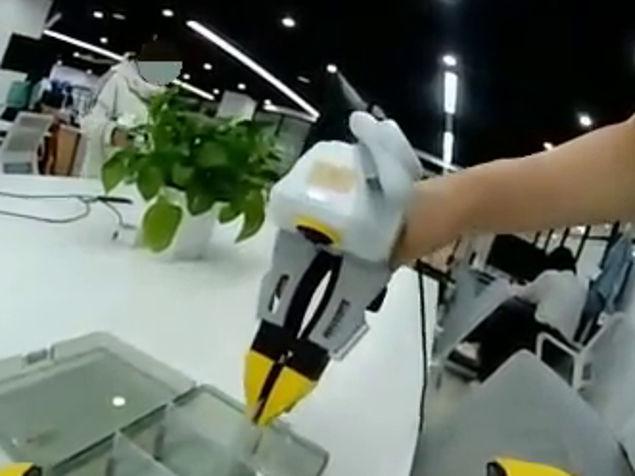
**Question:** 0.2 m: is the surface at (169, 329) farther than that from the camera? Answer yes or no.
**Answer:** yes

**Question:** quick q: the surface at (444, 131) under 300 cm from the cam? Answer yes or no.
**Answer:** no

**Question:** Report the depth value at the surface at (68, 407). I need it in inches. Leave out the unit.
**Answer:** 8.8

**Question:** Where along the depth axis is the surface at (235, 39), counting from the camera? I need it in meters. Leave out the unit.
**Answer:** 4.890

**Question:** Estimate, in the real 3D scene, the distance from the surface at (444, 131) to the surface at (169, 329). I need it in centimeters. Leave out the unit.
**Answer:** 552.7

